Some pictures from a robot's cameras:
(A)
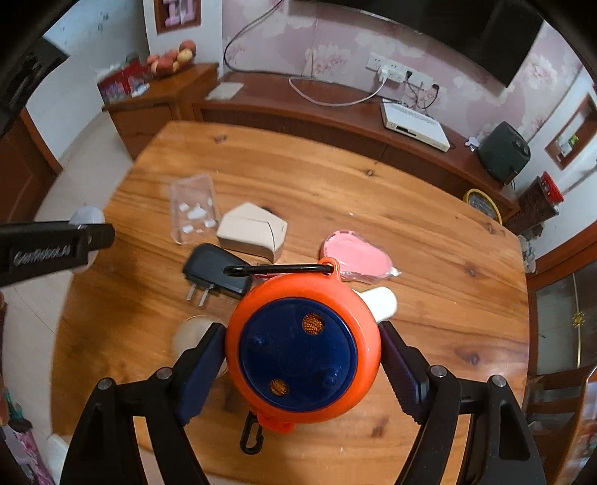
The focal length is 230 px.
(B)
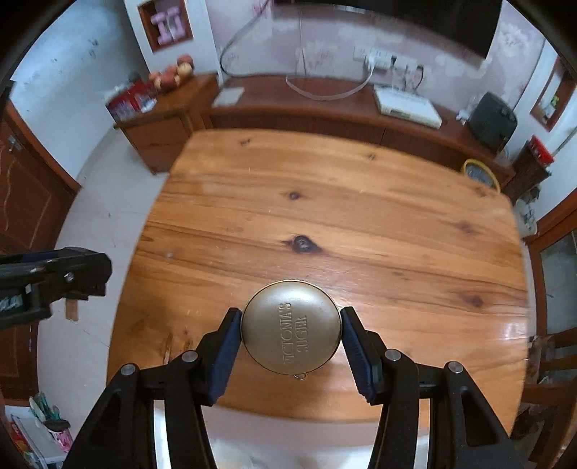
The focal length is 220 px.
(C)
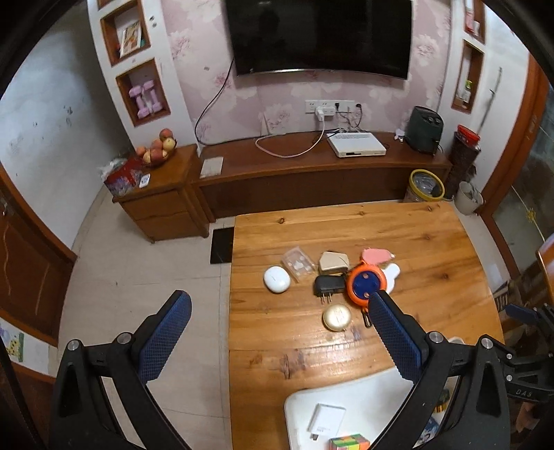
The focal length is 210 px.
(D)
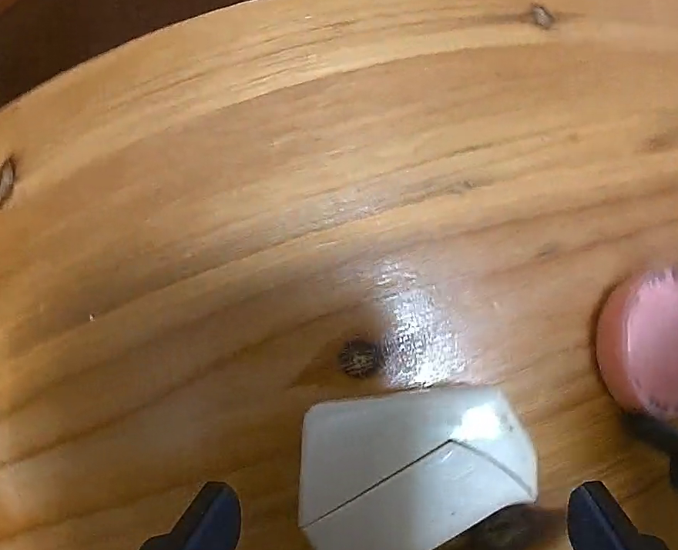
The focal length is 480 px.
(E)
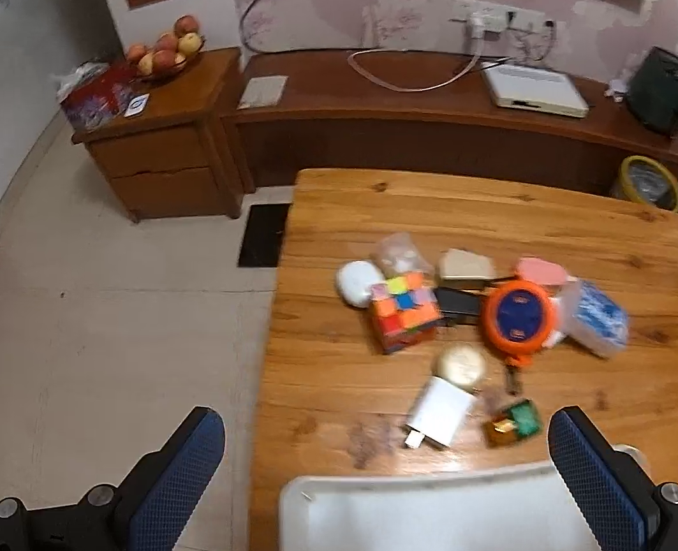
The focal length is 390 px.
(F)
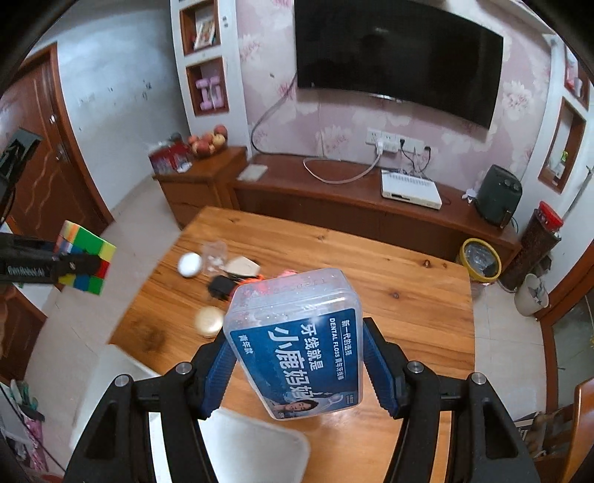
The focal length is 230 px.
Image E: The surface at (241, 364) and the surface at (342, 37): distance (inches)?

44.2 inches

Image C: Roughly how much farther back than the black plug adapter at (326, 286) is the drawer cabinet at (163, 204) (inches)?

26.0 inches

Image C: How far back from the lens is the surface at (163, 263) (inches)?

47.1 inches

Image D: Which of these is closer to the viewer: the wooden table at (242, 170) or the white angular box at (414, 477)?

the white angular box

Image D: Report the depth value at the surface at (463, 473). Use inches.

3.9 inches

